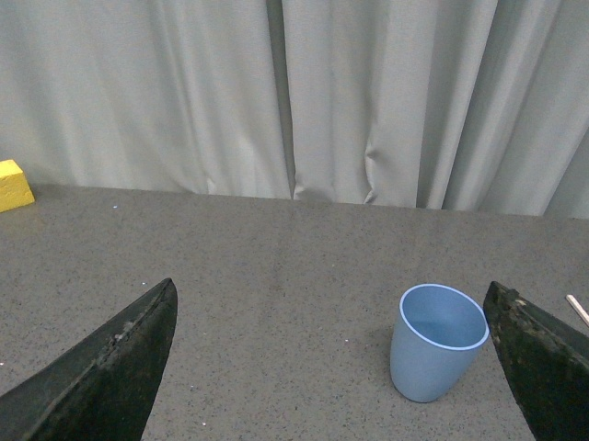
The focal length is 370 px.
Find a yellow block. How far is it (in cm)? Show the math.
Position in the image: (14, 184)
Edges: (17, 163), (17, 208)
Size in the image = 208 - 163 = 45 px
Real size ≈ 7.5 cm
Depth = focal length × real size / size in the image = 370 × 7.5 / 45 = 61.7 cm
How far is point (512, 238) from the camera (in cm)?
64.3
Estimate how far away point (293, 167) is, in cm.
66.3
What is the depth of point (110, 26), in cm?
52.7
